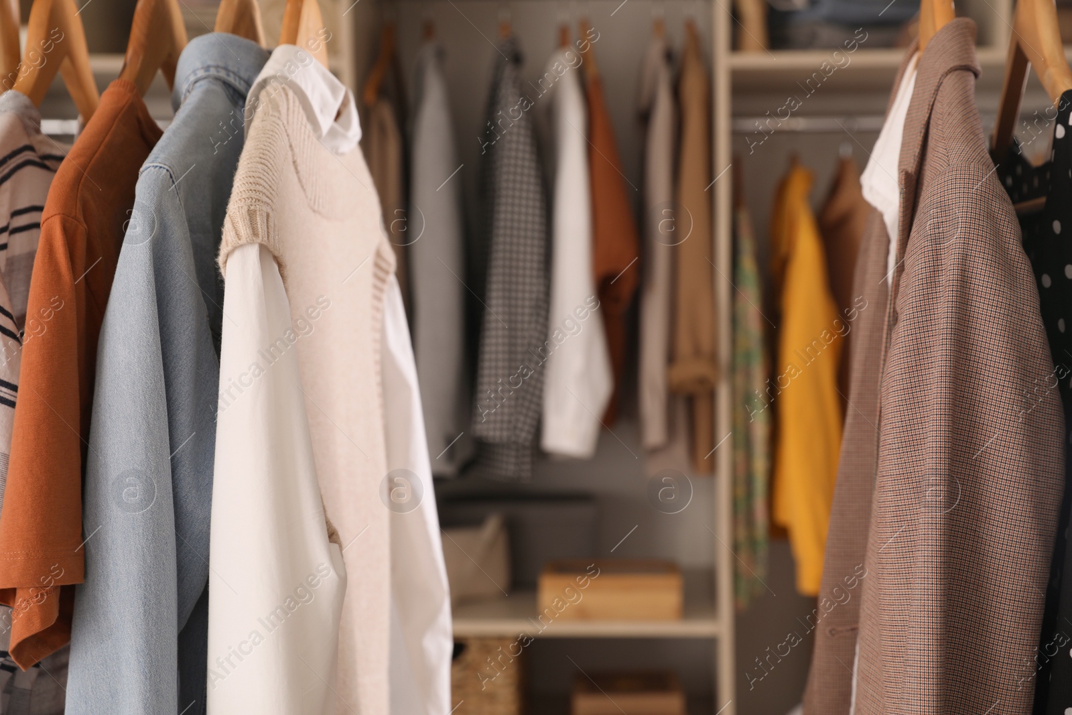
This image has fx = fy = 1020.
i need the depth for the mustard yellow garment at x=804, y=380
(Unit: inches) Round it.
Relative to the camera, the mustard yellow garment at x=804, y=380 sits at a depth of 68 in.
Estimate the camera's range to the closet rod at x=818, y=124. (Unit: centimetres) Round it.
The z-distance from the camera to the closet rod at x=818, y=124 is 200 cm.
